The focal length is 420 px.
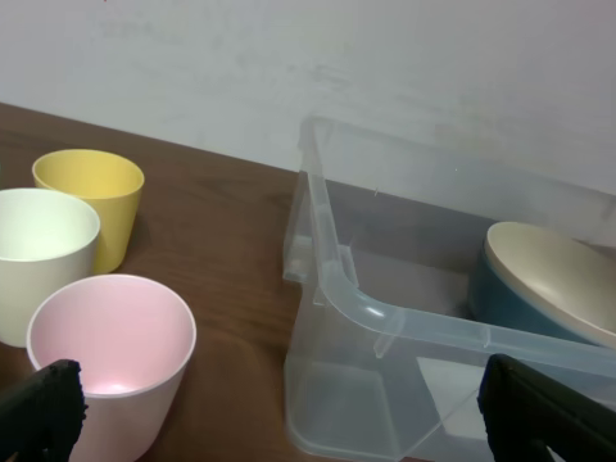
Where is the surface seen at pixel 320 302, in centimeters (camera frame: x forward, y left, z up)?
(19.5, -0.5, -3.3)

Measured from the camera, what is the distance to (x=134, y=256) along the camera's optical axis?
0.363 meters

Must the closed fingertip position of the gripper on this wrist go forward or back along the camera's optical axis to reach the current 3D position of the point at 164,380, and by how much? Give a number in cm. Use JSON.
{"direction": "forward", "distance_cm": 8.3}

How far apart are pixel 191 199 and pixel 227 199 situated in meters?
0.044

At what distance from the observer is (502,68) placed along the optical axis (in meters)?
0.561

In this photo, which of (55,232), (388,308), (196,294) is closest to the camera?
(388,308)

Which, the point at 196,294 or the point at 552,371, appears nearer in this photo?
the point at 552,371

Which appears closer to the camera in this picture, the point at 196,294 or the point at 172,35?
the point at 196,294

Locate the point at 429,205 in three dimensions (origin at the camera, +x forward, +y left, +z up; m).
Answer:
(0.452, -0.127, 0.027)

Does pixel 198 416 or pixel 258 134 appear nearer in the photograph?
pixel 198 416

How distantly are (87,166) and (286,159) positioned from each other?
12.76 inches

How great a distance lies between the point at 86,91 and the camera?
53.7 centimetres

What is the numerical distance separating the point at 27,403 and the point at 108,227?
0.816 feet

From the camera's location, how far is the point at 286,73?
54.4 centimetres

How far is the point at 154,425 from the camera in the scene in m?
0.209

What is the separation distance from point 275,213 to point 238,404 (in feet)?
0.875

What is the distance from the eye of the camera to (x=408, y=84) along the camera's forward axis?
563 mm

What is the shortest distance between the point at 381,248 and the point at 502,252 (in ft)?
0.393

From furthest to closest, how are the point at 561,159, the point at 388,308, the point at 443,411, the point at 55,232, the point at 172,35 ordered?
the point at 561,159 > the point at 172,35 > the point at 55,232 > the point at 443,411 > the point at 388,308

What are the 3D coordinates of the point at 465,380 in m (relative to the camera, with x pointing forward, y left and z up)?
(0.090, -0.033, -0.031)

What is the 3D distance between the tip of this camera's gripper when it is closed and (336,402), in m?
0.156

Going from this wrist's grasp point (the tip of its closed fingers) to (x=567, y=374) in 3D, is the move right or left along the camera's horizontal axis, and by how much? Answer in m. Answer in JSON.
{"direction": "right", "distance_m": 0.127}

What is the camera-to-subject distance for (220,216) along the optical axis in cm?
46.2

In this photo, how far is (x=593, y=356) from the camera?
203 mm

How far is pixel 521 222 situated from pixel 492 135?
19.0 cm

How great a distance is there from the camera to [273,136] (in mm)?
589

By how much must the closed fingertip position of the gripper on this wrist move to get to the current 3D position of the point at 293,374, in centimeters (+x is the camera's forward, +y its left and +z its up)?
(18.3, 0.2, -6.1)
